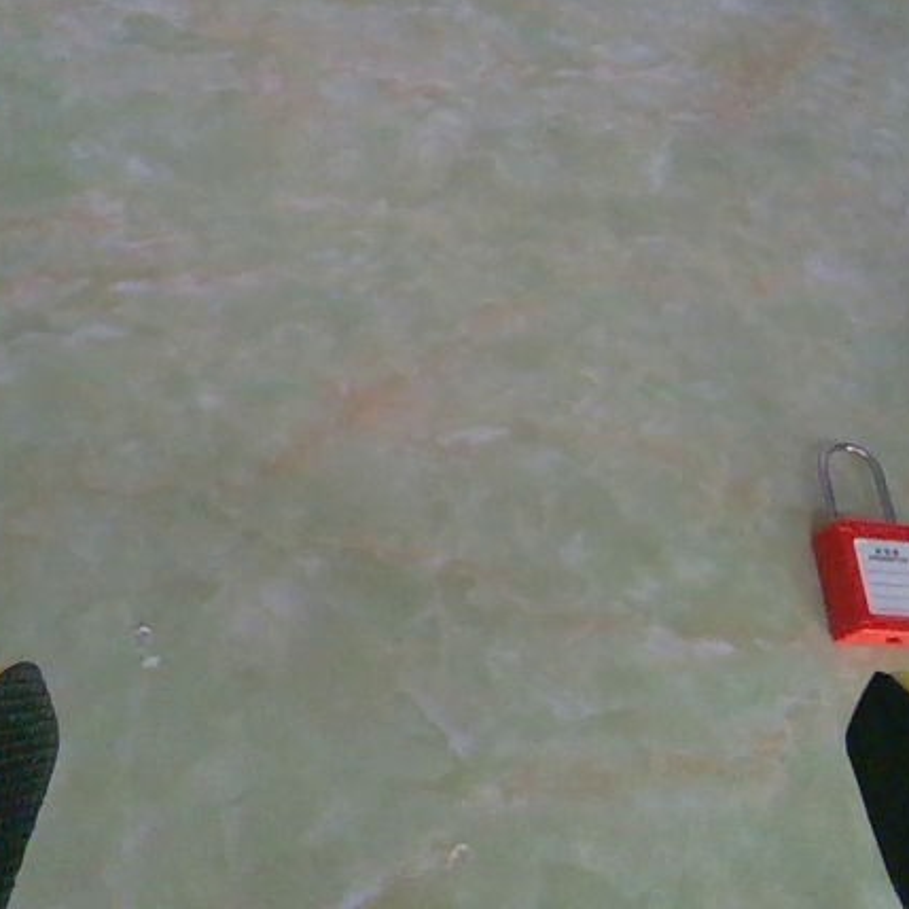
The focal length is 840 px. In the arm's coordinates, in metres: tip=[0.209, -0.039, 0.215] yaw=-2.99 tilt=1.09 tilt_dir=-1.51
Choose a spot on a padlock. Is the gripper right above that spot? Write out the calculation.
Padlock: at (876, 564)
Going straight down, the gripper lands at: (345, 831)
Gap right in the image ≈ 0.199 m
Gap up in the image ≈ 0.097 m
Image right, in the arm's axes = (cos(yaw), sin(yaw)) = (cos(-2.99), sin(-2.99)) = (-0.989, -0.151)
Image up, in the arm's axes = (-sin(yaw), cos(yaw)) = (0.151, -0.989)
Move = gap right × image right + gap up × image up = 0.199 × (-0.989, -0.151) + 0.097 × (0.151, -0.989) = (-0.182, -0.126) m
New position = tip + move = (0.209, -0.039) + (-0.182, -0.126) = (0.027, -0.165) m
Length of the move = √((-0.182)² + (-0.126)²) = 0.221 m
Lined up (within 0.02 m)? 0.221 ≥ 0.02, so no
